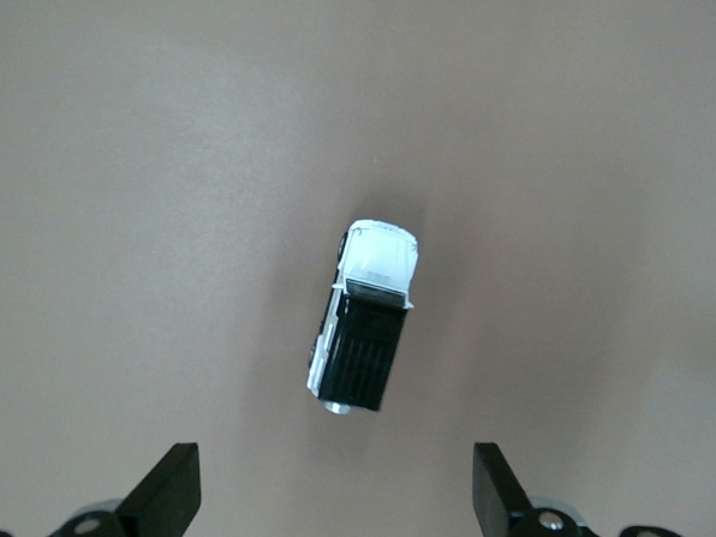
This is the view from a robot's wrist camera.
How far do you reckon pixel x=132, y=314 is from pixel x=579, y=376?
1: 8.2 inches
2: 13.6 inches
2
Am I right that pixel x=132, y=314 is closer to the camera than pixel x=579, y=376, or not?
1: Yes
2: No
1
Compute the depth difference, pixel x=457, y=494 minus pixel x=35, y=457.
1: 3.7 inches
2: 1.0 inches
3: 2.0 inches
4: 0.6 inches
3
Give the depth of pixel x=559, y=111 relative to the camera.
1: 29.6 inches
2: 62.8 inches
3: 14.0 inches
3
